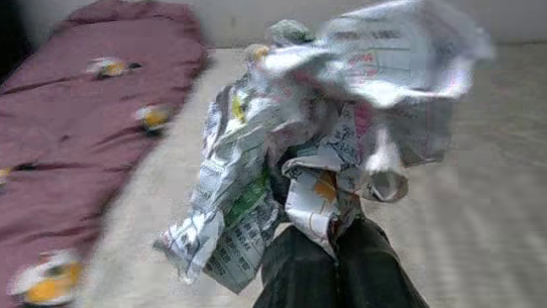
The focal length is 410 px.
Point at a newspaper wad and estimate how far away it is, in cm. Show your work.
Location: (340, 108)
Edge pixels: (179, 269), (444, 4)
Size in the image = sqrt((444 - 179)**2 + (269 - 4)**2) = 375 px
True size ~ 7.9 cm
Distance = focal length * true size / size in the image = 410 * 7.9 / 375 = 8.6 cm
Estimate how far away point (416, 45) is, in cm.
7.9
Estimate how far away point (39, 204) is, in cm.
63.0
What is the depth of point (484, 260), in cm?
56.3
